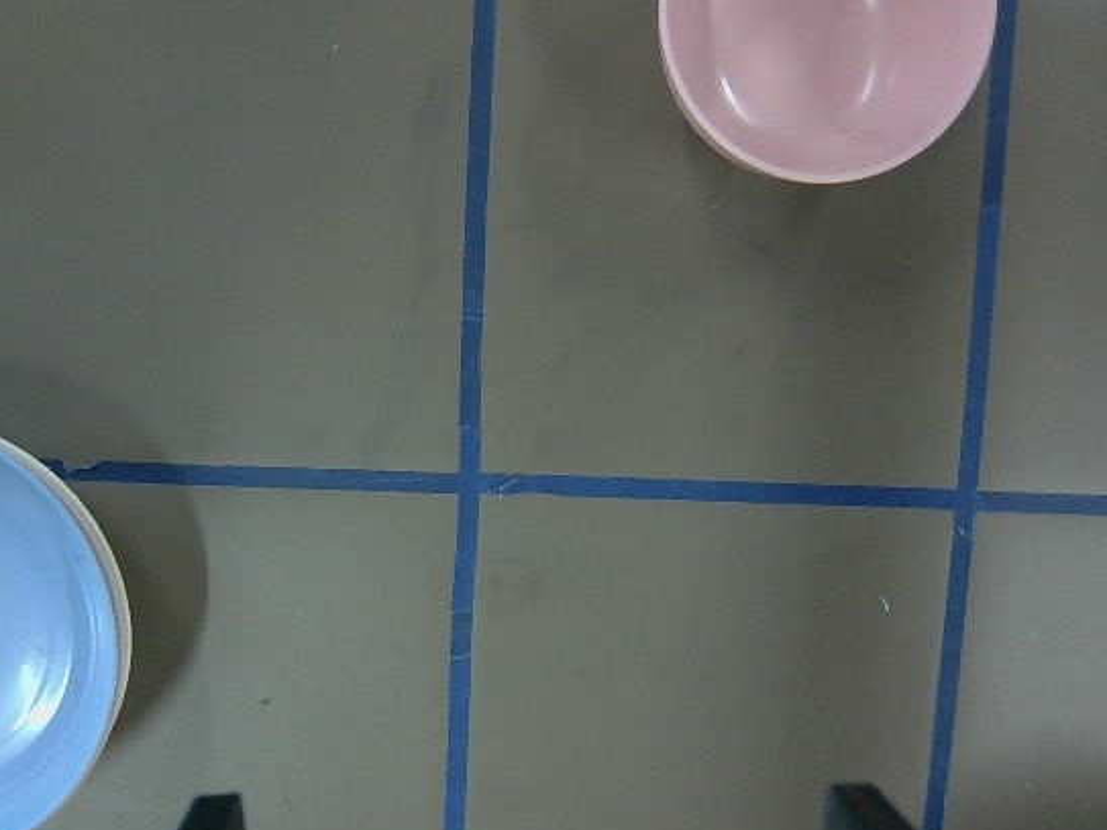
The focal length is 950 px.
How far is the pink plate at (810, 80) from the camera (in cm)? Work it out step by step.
Real span ≈ 12.5 cm
Opposite edges: (671, 81), (977, 81)
Span in pixels = 977 - 671 = 306 px
Distance from the camera = focal length · real span / span in pixels = 950 · 12.5 / 306 = 38.8 cm
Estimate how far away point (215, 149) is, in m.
0.434
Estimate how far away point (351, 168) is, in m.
0.436
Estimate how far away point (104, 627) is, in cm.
43.4
